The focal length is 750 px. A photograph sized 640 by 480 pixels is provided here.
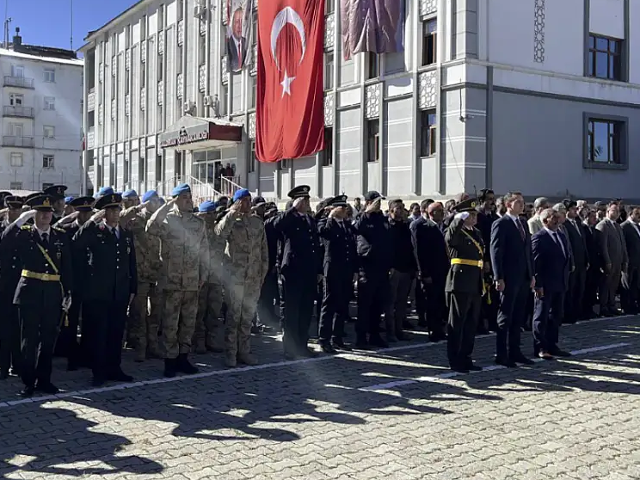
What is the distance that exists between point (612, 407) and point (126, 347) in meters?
5.87

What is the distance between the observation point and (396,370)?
28.4 ft

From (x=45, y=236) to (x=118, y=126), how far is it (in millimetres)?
38794

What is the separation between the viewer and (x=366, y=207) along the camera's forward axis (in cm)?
1054

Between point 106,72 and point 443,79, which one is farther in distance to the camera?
point 106,72

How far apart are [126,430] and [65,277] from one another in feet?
6.71

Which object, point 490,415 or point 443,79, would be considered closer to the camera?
point 490,415

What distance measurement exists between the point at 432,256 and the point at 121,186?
35767 mm

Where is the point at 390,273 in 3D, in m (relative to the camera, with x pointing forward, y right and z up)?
(10.39, 0.96, -0.46)

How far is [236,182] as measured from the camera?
1264 inches

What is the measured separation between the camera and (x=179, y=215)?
834cm

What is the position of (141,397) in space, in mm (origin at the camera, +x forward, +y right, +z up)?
(7209, -1738, -1537)

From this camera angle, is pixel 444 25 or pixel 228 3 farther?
pixel 228 3

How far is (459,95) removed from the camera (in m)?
21.9

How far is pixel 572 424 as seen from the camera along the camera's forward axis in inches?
258

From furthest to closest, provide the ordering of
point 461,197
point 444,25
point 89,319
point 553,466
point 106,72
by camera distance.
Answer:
point 106,72
point 444,25
point 461,197
point 89,319
point 553,466

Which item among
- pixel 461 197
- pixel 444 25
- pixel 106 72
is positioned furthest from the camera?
pixel 106 72

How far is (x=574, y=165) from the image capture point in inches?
953

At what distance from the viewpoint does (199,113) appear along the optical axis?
114 feet

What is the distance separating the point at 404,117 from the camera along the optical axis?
23.9 metres

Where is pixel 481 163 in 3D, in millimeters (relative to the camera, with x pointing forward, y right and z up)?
(22099, 4697, 2250)

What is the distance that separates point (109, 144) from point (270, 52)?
65.5ft

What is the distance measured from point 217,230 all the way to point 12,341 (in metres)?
2.62
